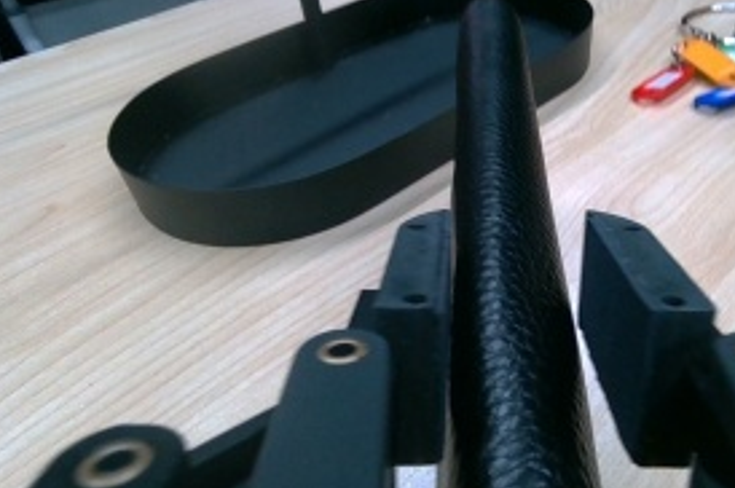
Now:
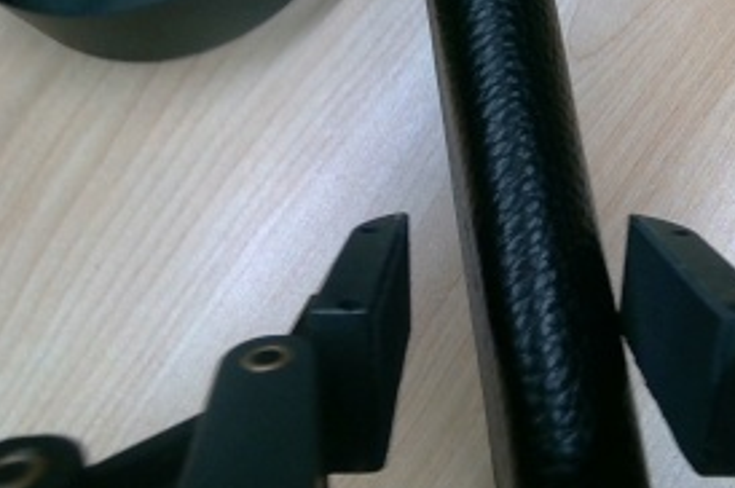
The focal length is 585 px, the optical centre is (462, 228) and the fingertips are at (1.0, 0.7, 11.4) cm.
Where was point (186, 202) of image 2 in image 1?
[198, 343]
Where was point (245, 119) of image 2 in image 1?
[277, 291]
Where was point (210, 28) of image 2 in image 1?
[277, 223]
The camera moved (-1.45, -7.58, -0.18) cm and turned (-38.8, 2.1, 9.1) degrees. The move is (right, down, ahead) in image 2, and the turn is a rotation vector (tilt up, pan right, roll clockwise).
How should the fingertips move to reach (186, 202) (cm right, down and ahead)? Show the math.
In image 1: (198, 343)
Lens distortion: small
Corrected for the turn = (198, 343) rotated by (38.8, -2.1, -9.1) degrees = (138, -28)
Parallax in y = -28 − 202 = -230 px
Pixels from centre = -28 − 228 = -256 px
Depth = (focal length × move down − pixels from centre × move ahead) / parallax = (585 × (-7.58) − (-256) × (-0.18)) / (-230) = (-4434.3 − 46.08) / (-230) = -4480.38 / (-230) = 19.5 cm
Right of the camera = (x − centre x) × depth / focal length = (186 − 462) × 19.5 / 585 = -9.2 cm
Down from the camera = (y − centre y) × depth / focal length = (202 − 228) × 19.5 / 585 = -0.9 cm
Offset = (right, down, depth) − fingertips = (-9.2, -0.9, 19.5) − (1.0, 0.7, 11.4) = (-10.2, -1.6, 8.1) cm
Between the fingers? no
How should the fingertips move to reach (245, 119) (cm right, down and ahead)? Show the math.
In image 1: (277, 291)
Lens distortion: small
Corrected for the turn = (277, 291) rotated by (38.8, -2.1, -9.1) degrees = (199, -107)
Parallax in y = -107 − 119 = -226 px
Pixels from centre = -107 − 228 = -335 px
Depth = (focal length × move down − pixels from centre × move ahead) / parallax = (585 × (-7.58) − (-335) × (-0.18)) / (-226) = (-4434.3 − 60.3) / (-226) = -4494.6 / (-226) = 19.9 cm
Right of the camera = (x − centre x) × depth / focal length = (245 − 462) × 19.9 / 585 = -7.4 cm
Down from the camera = (y − centre y) × depth / focal length = (119 − 228) × 19.9 / 585 = -3.7 cm
Offset = (right, down, depth) − fingertips = (-7.4, -3.7, 19.9) − (1.0, 0.7, 11.4) = (-8.4, -4.4, 8.5) cm
Between the fingers? no
